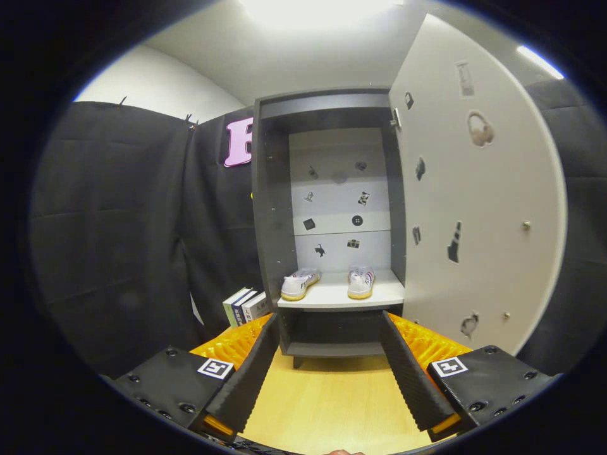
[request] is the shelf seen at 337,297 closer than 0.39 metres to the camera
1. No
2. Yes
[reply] 1
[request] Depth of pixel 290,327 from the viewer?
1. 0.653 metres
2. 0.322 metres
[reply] 1
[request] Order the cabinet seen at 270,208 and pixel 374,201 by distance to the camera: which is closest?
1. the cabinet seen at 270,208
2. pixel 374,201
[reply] 1
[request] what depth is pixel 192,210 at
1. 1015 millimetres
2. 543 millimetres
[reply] 1
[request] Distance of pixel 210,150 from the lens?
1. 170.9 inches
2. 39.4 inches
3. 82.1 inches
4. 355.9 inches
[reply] 2
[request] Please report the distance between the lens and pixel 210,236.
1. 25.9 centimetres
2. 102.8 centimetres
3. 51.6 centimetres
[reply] 2
